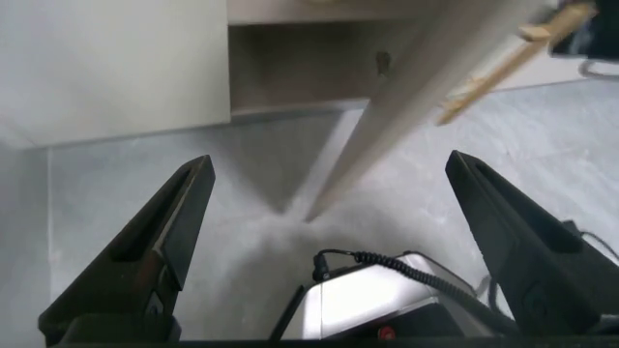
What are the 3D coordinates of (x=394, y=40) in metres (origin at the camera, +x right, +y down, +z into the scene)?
(0.199, -0.319, 0.707)

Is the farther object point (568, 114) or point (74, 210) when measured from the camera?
point (568, 114)

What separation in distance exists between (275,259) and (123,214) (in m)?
0.389

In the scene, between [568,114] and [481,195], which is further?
[568,114]

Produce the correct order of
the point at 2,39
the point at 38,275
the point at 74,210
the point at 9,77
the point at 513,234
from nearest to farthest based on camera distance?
the point at 513,234 < the point at 2,39 < the point at 9,77 < the point at 38,275 < the point at 74,210

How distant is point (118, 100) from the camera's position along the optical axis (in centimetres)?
59.4

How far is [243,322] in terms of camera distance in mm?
736

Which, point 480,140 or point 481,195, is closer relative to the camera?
point 481,195

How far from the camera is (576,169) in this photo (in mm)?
1140

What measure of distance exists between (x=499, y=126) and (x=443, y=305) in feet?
2.706

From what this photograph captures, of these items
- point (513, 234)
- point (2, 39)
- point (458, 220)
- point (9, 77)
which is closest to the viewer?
point (513, 234)

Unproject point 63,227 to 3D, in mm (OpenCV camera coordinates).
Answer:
(-566, 112, 717)

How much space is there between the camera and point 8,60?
17.63 inches

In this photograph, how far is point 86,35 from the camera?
446mm

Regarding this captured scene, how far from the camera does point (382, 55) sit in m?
0.760

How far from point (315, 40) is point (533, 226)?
0.873 m

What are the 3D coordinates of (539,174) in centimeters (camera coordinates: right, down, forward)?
(82.4, -1.8, 108.9)

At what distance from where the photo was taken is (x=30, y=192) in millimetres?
657

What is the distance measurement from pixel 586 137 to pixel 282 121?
1.214m

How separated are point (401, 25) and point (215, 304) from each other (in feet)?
2.502

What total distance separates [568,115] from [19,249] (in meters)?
1.780

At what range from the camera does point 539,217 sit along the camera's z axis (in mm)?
73

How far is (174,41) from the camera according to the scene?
501 millimetres
